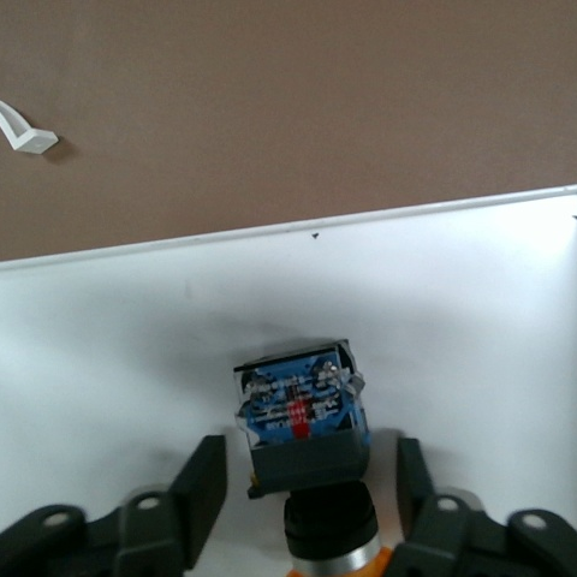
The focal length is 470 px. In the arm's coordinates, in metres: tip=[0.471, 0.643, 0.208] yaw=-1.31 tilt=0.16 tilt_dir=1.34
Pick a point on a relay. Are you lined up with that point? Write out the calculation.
Relay: at (299, 412)
Where the gripper would land: (313, 459)
Error right in the picture ~ -0.002 m
Error up in the picture ~ 0.021 m
Picture right, in the arm's axes = (cos(yaw), sin(yaw)) = (cos(-1.31), sin(-1.31)) = (0.258, -0.966)
Picture up, in the arm's axes = (-sin(yaw), cos(yaw)) = (0.966, 0.258)
Move = error right * picture right + error up * picture up = -0.002 * (0.258, -0.966) + 0.021 * (0.966, 0.258) = (0.020, 0.007) m
New position = tip + move = (0.471, 0.643) + (0.020, 0.007) = (0.491, 0.650) m
Length of the move = sqrt(0.020**2 + 0.007**2) = 0.021 m
Lined up (within 0.02 m)? 0.021 >= 0.02, so no
